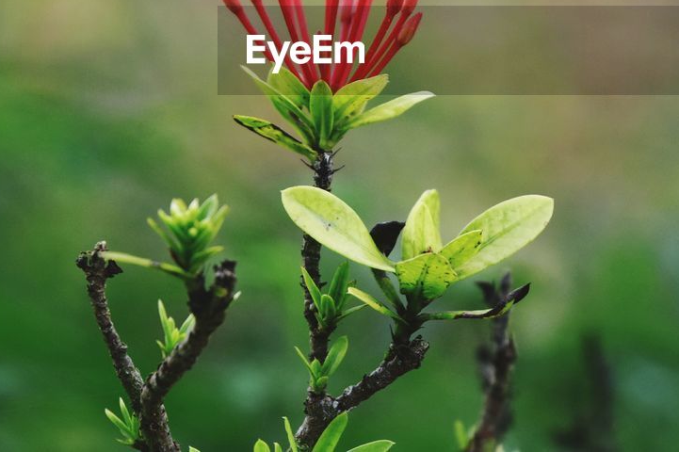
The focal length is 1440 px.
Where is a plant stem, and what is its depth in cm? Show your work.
Pixel: (313, 264)
Opposite edges: (313, 358), (320, 151)
Apparent size = √((320 - 313)² + (358 - 151)²) = 207 px
True size ≈ 4.0 cm
Depth = focal length × true size / apparent size = 1440 × 4.0 / 207 = 27.8 cm
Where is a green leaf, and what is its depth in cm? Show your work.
Pixel: (332, 224)
Opposite edges: (282, 189), (393, 269)
Apparent size = √((393 - 282)² + (269 - 189)²) = 137 px
True size ≈ 2.5 cm
Depth = focal length × true size / apparent size = 1440 × 2.5 / 137 = 26.3 cm
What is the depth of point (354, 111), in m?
0.276
